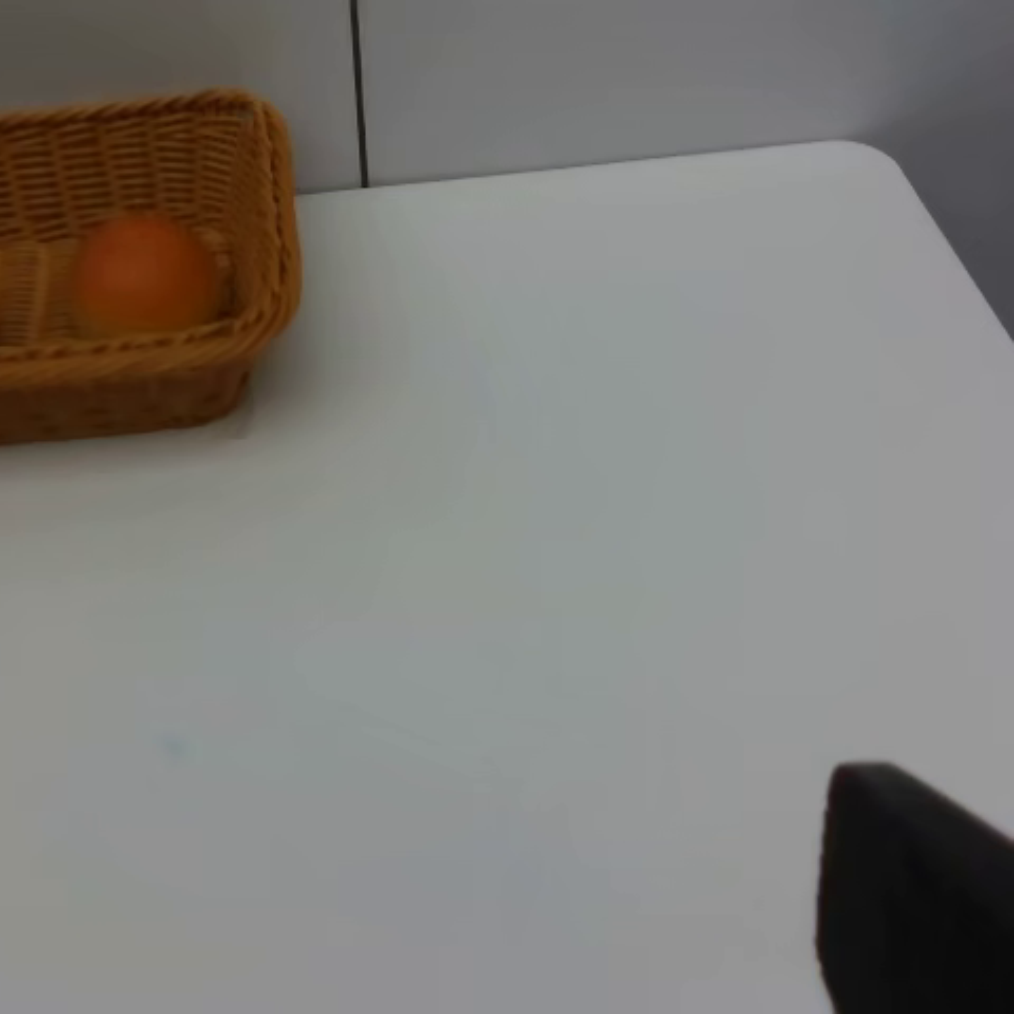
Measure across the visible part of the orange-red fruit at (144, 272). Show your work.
Physical span ≈ 6.3 cm
Edges: (75, 277), (219, 268)
Span in pixels = sqrt((219 - 75)^2 + (277 - 268)^2) = 144 px
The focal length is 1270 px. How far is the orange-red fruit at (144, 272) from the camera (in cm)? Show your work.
Depth = focal length * physical span / span in pixels = 1270 * 6.3 / 144 = 55.6 cm
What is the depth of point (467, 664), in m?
0.457
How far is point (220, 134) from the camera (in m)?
0.625
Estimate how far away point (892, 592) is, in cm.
46.5
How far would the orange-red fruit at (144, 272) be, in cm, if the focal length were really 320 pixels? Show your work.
Depth = focal length * physical span / span in pixels = 320 * 6.3 / 144 = 14.0 cm
